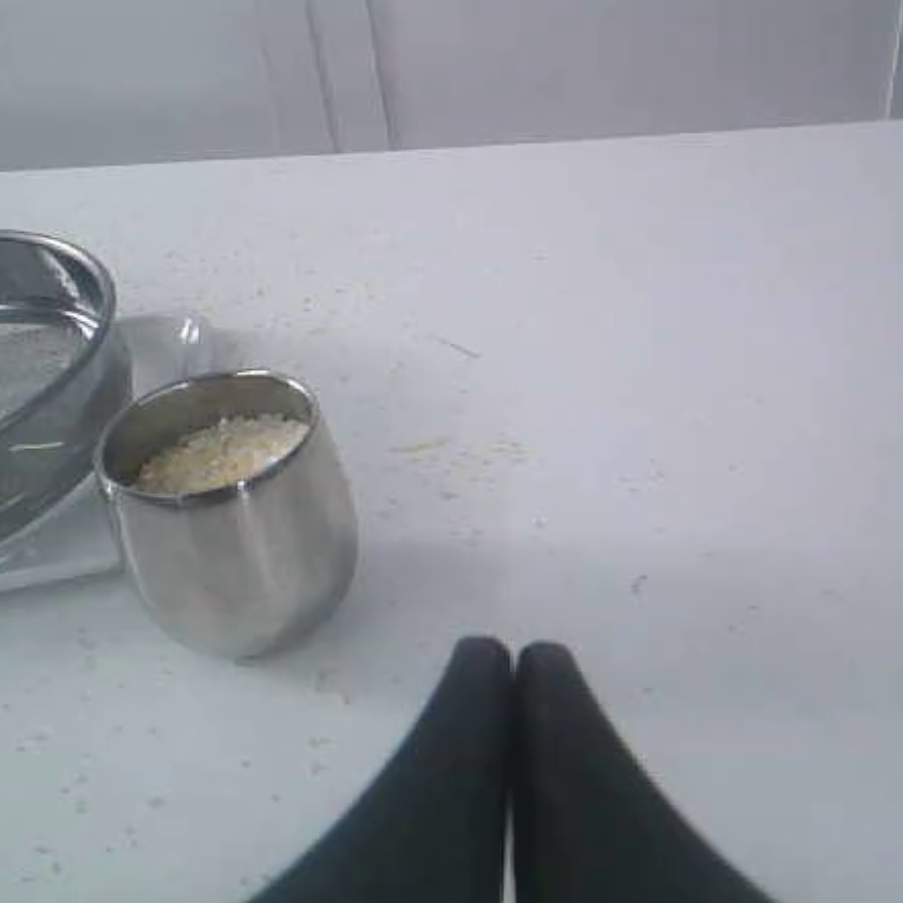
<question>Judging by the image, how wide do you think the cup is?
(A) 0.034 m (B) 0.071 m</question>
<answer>(B)</answer>
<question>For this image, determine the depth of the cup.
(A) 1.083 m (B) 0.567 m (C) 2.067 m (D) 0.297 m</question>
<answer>(D)</answer>
